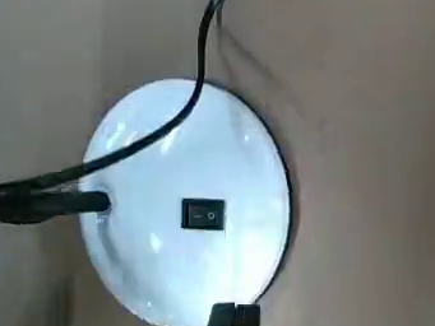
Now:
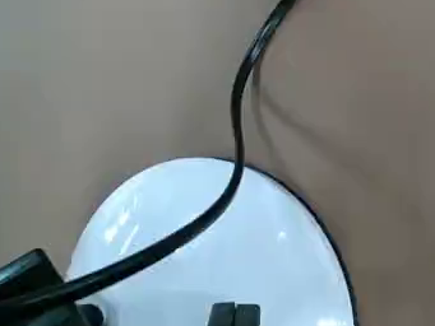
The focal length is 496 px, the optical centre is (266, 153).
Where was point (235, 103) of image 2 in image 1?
[201, 39]
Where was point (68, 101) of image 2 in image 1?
[72, 36]
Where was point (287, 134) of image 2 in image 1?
[241, 62]
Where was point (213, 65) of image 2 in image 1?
[186, 7]
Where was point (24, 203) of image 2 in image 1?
[42, 120]
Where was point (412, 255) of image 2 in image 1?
[327, 150]
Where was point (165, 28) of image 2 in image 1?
out of view
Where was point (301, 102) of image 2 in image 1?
[252, 37]
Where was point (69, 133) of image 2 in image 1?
[75, 63]
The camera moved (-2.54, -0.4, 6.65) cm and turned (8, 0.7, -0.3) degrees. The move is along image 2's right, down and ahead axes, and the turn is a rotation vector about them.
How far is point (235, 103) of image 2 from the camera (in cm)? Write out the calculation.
Same point in image 1: (201, 39)
Lens distortion: small
Without the rotation = (201, 39) rotated by (-8, -0.7, 0.3) degrees = (197, 110)
Parallax in x = 197 - 235 = -38 px
Pixels from centre = 197 - 266 = -69 px
Depth = (focal length · move right - pixels from centre · move ahead) / parallax = (496 · (-2.54) - (-69) · 6.65) / (-38) = (-1259.84 - (-458.85)) / (-38) = -800.99 / (-38) = 21.1 cm
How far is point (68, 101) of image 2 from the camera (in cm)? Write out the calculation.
Same point in image 1: (72, 36)
Lens distortion: small
Without the rotation = (72, 36) rotated by (-8, -0.7, 0.3) degrees = (70, 106)
Parallax in y = 106 - 101 = 5 px, too small to triangulate
Depth ≈ 26.3 cm
